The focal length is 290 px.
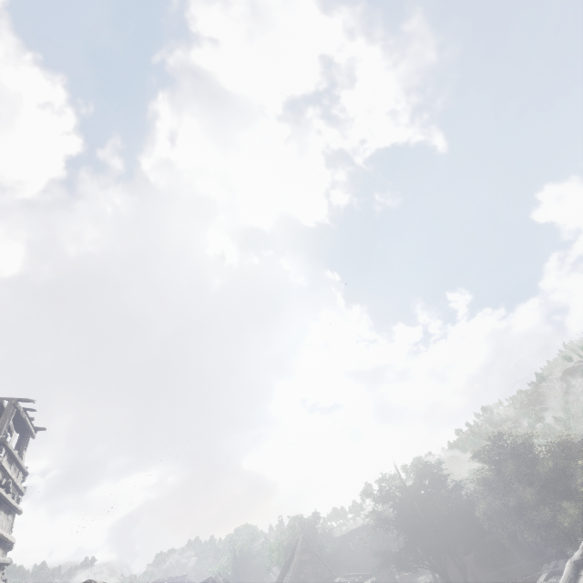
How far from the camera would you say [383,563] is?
26688 millimetres

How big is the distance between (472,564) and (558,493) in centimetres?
862

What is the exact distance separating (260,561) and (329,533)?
82.5ft

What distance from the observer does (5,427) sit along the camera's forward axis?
11578 mm

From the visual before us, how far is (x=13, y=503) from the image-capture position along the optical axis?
37.8 feet

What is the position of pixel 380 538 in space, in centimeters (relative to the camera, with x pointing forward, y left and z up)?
(7106, -2165, -6029)

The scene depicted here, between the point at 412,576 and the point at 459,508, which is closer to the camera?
the point at 459,508

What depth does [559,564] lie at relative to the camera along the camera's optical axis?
677 inches

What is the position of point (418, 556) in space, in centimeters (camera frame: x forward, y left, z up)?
(2631, -1147, -2389)

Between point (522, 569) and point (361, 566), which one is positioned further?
point (361, 566)

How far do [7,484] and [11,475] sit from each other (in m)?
0.42

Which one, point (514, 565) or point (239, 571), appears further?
point (239, 571)

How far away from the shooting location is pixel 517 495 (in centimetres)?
2100

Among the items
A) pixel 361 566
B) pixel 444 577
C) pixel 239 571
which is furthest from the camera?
pixel 239 571

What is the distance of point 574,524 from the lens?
18.0 metres

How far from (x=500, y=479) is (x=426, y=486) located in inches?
274

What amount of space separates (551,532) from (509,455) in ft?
17.7

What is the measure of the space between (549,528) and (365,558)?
2554 cm

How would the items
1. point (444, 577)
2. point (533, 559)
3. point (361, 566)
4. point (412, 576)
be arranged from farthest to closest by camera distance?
point (412, 576)
point (361, 566)
point (533, 559)
point (444, 577)

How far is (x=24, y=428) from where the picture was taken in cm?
1373

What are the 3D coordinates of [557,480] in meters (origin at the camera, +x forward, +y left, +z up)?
(22.03, -20.14, -14.29)

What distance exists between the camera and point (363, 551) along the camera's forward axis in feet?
121

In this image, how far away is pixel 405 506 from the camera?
28766 mm
